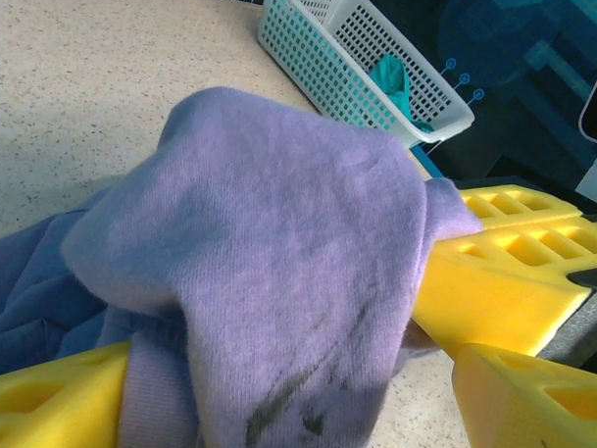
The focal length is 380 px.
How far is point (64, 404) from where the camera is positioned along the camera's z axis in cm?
6.3

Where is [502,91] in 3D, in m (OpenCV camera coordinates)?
(0.333, -0.216, 0.616)

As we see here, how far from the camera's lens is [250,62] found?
55.3 centimetres

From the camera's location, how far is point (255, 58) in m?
0.567

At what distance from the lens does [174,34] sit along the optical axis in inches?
19.28

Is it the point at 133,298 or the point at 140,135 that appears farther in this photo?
the point at 140,135

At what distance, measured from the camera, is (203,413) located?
6.8 cm

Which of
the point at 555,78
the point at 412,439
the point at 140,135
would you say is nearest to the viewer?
the point at 412,439

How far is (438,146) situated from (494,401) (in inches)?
27.32

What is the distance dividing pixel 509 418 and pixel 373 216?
0.150ft

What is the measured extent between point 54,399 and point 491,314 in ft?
0.288

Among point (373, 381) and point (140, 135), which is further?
point (140, 135)

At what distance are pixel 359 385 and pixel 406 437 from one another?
319 millimetres

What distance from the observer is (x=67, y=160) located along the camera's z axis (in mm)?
312

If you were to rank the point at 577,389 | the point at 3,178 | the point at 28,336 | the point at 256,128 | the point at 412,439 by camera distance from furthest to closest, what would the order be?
1. the point at 412,439
2. the point at 3,178
3. the point at 28,336
4. the point at 256,128
5. the point at 577,389

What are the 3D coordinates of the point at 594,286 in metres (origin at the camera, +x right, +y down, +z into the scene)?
(0.064, 0.013, 0.081)

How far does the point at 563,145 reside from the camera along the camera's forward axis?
58.0 centimetres

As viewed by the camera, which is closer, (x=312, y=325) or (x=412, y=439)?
(x=312, y=325)

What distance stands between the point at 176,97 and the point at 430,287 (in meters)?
0.409

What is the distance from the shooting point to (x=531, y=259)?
92 millimetres

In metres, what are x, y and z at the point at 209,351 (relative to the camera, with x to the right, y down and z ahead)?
(-0.016, 0.022, 0.067)

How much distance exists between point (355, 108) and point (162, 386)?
48.5cm

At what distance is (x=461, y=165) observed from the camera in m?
0.688
